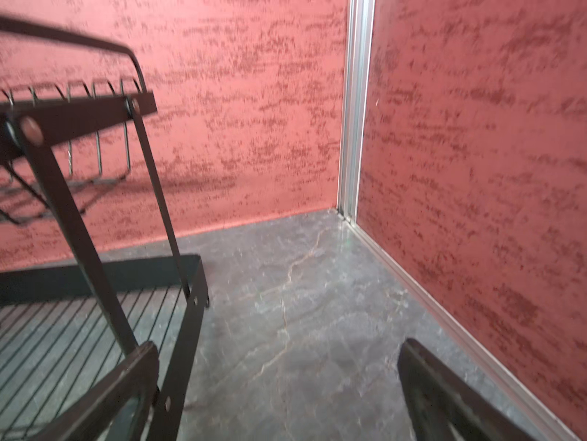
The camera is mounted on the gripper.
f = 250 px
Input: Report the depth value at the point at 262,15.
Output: I'd say 38.6 centimetres.
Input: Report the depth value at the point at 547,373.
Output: I'd say 26.9 centimetres.
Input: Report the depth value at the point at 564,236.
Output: I'd say 23.6 centimetres.
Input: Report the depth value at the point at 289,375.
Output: I'd say 25.4 centimetres.
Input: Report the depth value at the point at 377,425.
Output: I'd say 22.0 centimetres.
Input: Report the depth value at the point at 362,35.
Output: I'd say 42.5 centimetres.
